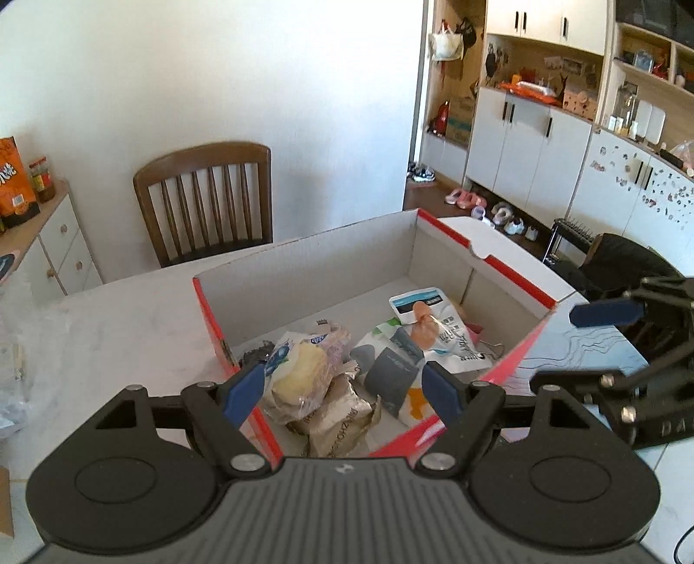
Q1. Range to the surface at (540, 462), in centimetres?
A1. ~5.3 cm

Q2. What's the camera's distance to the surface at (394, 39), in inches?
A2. ~35.4 in

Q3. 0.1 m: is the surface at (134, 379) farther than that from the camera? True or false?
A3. true

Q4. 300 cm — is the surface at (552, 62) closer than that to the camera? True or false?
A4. true

